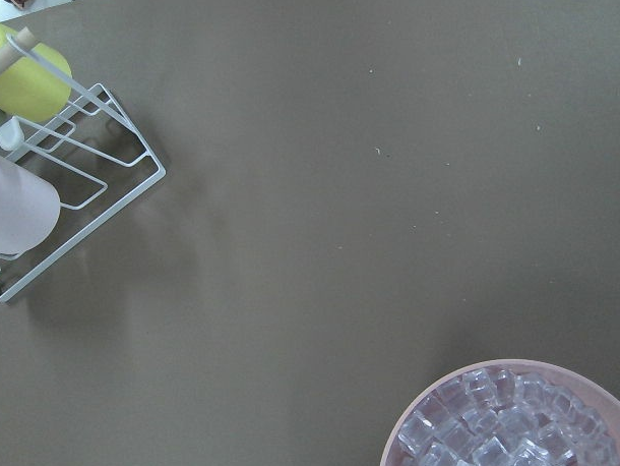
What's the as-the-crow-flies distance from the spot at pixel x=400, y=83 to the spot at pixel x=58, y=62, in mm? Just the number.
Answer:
327
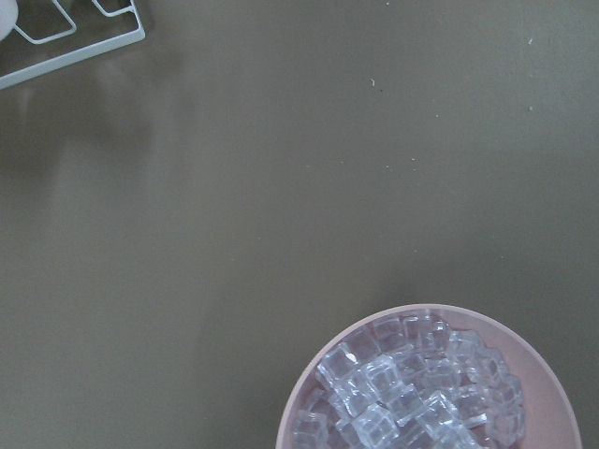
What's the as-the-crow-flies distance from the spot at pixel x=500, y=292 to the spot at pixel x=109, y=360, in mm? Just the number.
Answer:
350
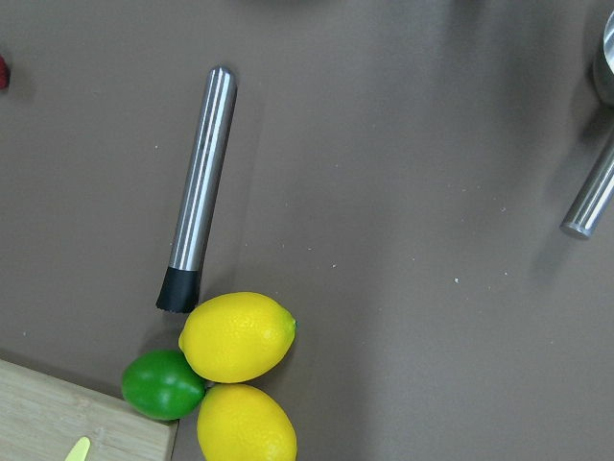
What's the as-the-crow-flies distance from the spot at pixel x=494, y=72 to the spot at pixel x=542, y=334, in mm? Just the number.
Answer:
206
